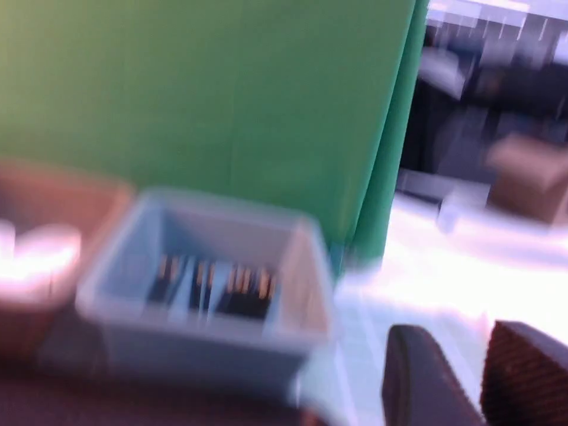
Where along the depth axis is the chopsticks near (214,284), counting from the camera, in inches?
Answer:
25.8 inches
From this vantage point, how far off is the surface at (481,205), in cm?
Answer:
128.4 centimeters
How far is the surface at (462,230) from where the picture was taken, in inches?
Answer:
42.5 inches
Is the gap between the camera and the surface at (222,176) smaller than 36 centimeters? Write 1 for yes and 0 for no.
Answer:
0
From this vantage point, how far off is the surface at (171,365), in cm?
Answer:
46.1 centimeters
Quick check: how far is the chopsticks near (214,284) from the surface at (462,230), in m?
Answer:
0.613 meters
